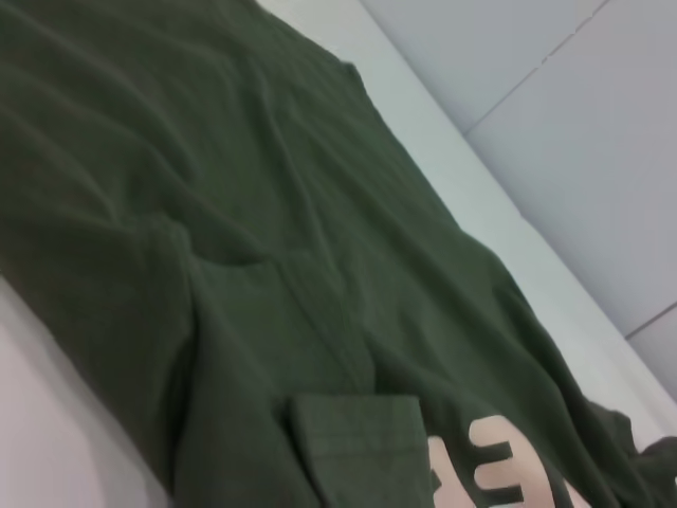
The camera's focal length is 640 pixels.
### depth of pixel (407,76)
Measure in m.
about 1.01 m

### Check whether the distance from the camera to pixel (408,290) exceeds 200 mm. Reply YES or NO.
YES

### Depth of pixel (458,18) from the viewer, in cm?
about 107 cm

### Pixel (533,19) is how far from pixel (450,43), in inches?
about 5 in

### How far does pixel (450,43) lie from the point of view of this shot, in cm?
about 107 cm

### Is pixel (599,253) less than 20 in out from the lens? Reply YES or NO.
NO

